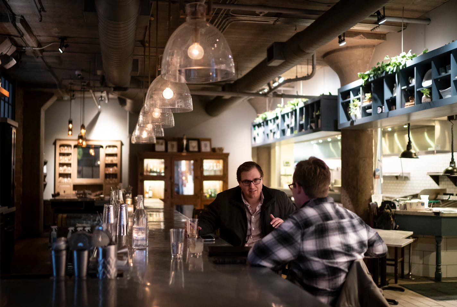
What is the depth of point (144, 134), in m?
6.035
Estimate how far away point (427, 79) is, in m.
5.559
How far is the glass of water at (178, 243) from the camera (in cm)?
244.1
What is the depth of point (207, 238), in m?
3.283
